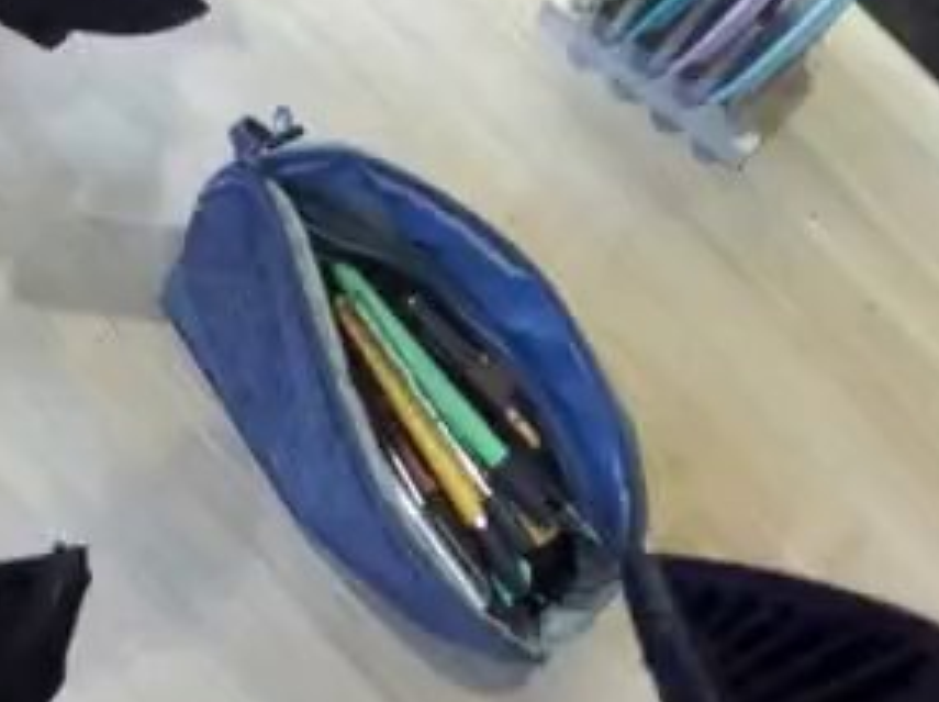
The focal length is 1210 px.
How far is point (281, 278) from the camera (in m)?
0.45
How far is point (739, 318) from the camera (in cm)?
58.0
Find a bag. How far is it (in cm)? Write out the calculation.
Location: (311, 209)
Edge pixels: (284, 503), (526, 261)
Size in pixels = sqrt((526 - 284)**2 + (503 - 261)**2) = 342 px
True size ~ 13.8 cm
Depth = focal length * true size / size in pixels = 1210 * 13.8 / 342 = 48.8 cm
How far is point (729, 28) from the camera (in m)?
0.53
